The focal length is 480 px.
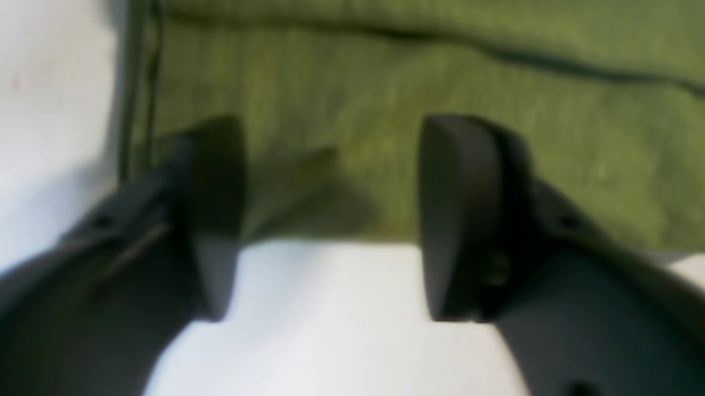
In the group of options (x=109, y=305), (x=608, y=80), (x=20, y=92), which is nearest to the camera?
(x=109, y=305)

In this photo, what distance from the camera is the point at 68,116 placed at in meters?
0.109

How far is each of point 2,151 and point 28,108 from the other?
11 millimetres

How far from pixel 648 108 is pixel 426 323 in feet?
0.352

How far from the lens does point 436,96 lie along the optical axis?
0.135 m

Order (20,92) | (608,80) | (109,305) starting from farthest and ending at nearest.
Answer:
(608,80) → (20,92) → (109,305)

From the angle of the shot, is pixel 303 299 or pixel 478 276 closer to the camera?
pixel 478 276

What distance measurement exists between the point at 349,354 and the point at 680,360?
3.53 inches

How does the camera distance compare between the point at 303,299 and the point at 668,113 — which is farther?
the point at 668,113

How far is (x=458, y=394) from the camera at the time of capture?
0.148 meters

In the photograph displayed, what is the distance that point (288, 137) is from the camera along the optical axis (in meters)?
0.119

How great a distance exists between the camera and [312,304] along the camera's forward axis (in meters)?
0.130

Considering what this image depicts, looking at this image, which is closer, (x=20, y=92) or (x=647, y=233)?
(x=20, y=92)

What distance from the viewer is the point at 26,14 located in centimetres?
10.7

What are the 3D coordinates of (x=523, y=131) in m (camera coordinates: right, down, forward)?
(0.052, -0.020, 0.147)

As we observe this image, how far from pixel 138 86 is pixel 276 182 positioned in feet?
0.126

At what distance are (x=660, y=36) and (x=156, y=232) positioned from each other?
17.6cm

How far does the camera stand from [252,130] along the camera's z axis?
116 millimetres

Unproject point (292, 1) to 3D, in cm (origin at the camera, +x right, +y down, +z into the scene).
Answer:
(-1.5, -4.8, 11.5)

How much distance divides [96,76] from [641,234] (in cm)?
17.0

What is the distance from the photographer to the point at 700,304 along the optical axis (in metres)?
0.061

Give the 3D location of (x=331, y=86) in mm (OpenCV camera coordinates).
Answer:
(-6, -29, 123)

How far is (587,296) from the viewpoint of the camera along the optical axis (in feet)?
0.230
